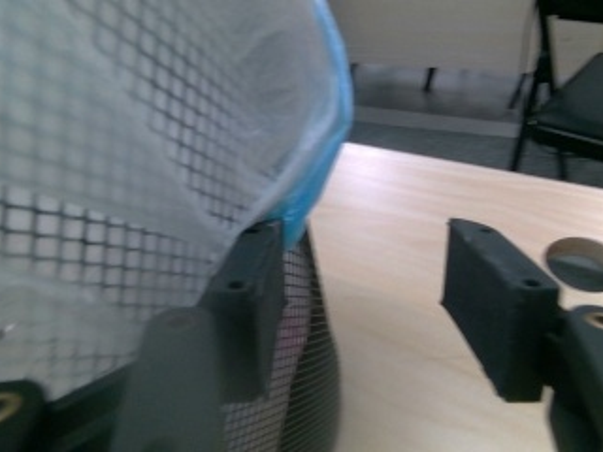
Where in the image do you see the table, and how far from the camera (in inches)?

(402,311), 10.8 inches

Looking at this photo, what's the depth of the surface at (600,255)?

10.6 inches

